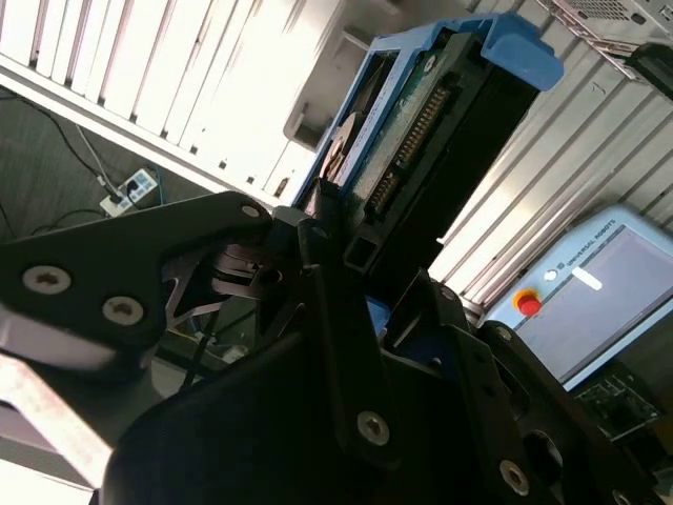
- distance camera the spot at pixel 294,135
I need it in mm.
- 489mm.
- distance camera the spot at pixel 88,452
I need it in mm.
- 61mm.
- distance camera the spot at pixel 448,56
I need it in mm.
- 114mm.
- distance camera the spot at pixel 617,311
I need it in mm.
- 616mm.
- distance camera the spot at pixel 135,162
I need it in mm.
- 1422mm.
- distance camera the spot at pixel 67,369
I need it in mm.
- 65mm.
